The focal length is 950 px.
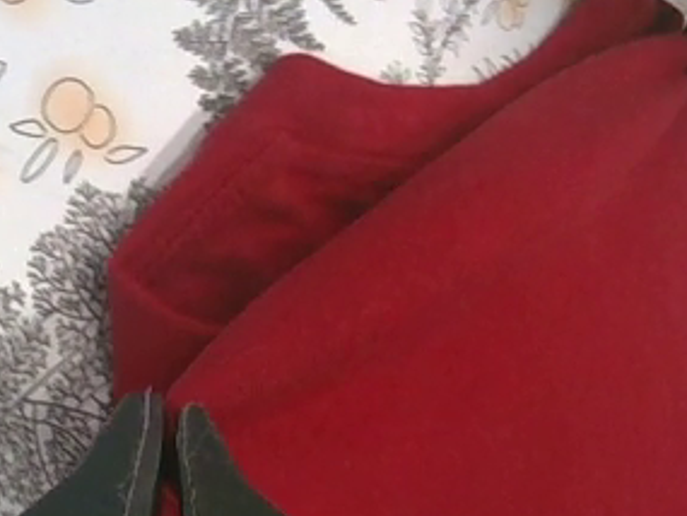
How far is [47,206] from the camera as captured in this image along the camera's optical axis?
16.8 centimetres

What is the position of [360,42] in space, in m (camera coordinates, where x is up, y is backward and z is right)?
(0.051, -0.232, 0.003)

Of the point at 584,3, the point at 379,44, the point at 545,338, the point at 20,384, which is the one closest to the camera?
the point at 20,384

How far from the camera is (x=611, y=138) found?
0.28 meters

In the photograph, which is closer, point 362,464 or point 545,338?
point 362,464

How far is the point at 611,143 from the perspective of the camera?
0.910 ft

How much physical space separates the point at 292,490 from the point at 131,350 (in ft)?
0.16

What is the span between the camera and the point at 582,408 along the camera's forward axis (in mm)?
287

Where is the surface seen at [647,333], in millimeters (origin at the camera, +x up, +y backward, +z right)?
(-24, -314, 93)

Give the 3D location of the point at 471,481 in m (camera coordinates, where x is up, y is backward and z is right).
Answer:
(-0.057, -0.250, 0.032)

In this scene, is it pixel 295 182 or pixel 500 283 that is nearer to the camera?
pixel 295 182

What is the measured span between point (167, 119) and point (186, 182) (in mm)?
13

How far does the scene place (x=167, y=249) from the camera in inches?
7.23

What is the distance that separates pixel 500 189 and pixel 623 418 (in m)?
0.10

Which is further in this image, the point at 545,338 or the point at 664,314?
the point at 664,314

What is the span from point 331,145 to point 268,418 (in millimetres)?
63

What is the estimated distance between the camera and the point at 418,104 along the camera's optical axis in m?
0.24

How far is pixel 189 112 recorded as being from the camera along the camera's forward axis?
19.3cm

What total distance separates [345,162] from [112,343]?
7.2 cm

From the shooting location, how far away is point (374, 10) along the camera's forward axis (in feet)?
0.77

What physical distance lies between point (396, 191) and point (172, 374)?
76 millimetres

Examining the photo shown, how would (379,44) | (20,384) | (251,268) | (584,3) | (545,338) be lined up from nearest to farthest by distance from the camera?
(20,384) < (251,268) < (379,44) < (545,338) < (584,3)

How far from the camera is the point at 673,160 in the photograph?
324mm
